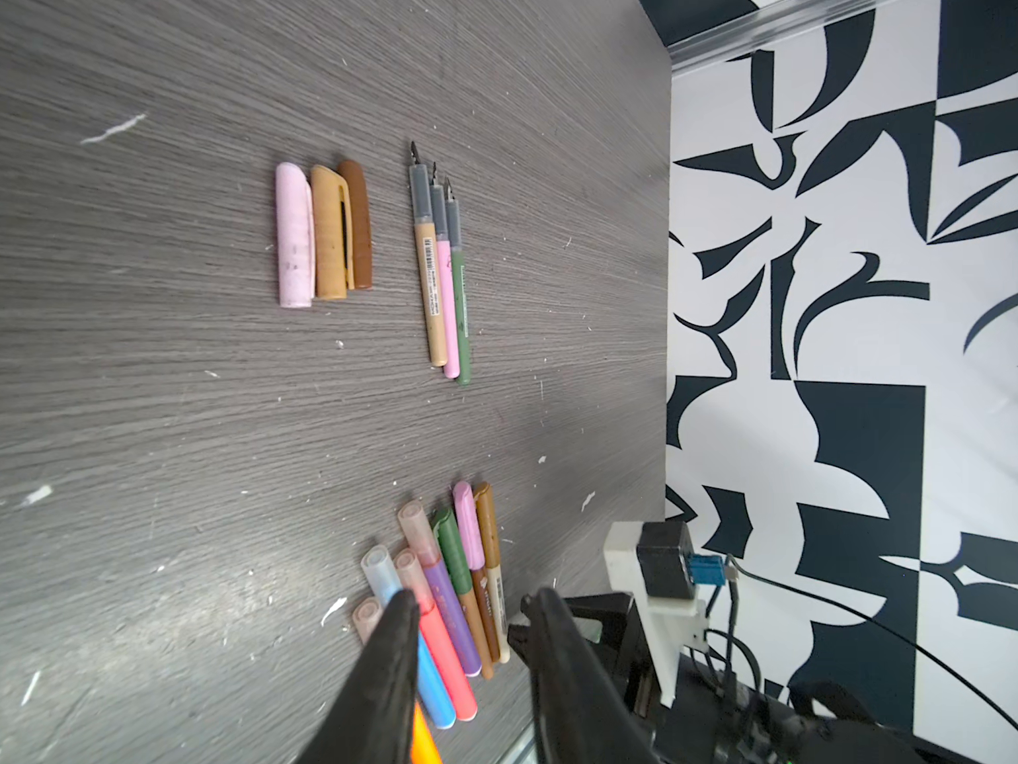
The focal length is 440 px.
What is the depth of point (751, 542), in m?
0.679
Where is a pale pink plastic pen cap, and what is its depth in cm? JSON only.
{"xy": [294, 209], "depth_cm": 19.4}
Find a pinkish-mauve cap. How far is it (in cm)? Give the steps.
Pixel: (466, 512)
Opposite edges: (460, 482), (476, 569)
Size in the image = sqrt((476 - 460)**2 + (569 - 482)**2) = 88 px
True size ~ 6.1 cm
Distance = focal length * true size / size in the image = 440 * 6.1 / 88 = 30.5 cm
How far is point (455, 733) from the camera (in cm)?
30.9
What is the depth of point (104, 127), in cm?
15.2
